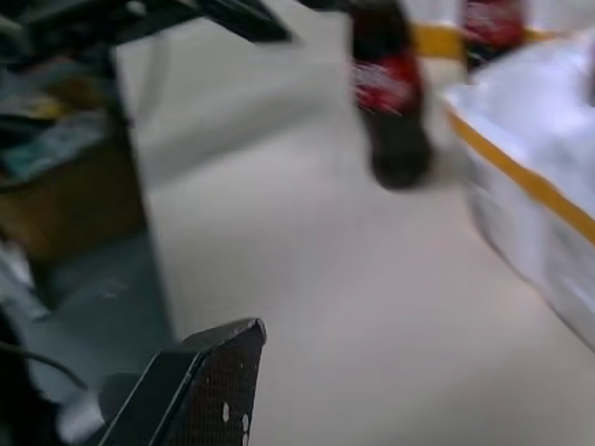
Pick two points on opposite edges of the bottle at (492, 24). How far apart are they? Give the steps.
True span: about 4.6 cm
Edge pixels: (462, 24), (524, 24)
Apparent span = 524 - 462 = 62 px
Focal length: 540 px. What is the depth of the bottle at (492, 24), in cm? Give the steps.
Depth = focal length * true span / apparent span = 540 * 4.6 / 62 = 40.1 cm
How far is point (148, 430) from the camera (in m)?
0.06
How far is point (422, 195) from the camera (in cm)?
42.0
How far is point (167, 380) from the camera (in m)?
0.07
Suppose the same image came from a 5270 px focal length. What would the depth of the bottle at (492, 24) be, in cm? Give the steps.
Depth = focal length * true span / apparent span = 5270 * 4.6 / 62 = 391.0 cm
